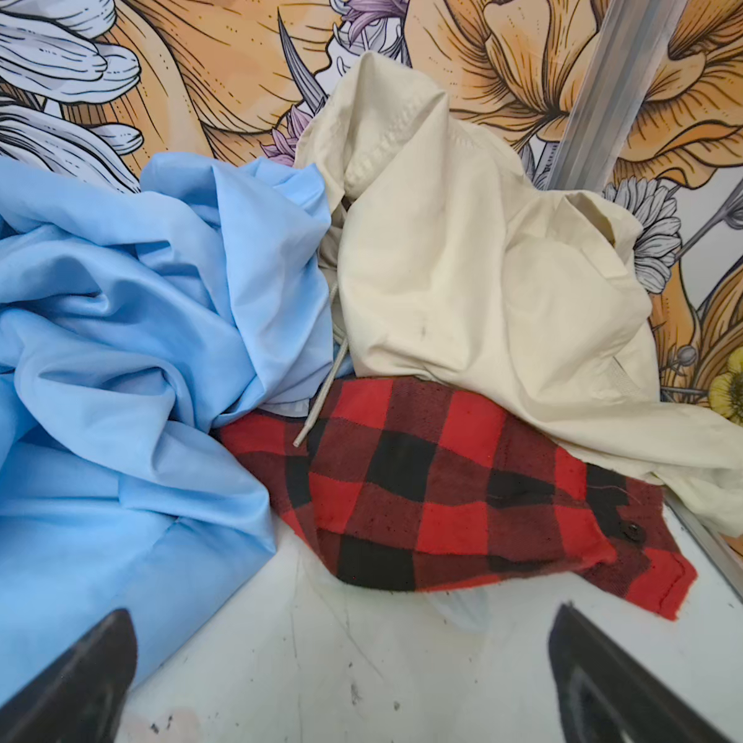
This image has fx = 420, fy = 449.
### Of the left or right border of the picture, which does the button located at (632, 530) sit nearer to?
right

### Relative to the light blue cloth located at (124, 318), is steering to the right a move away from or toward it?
away from

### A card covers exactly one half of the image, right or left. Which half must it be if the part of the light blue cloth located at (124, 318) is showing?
right

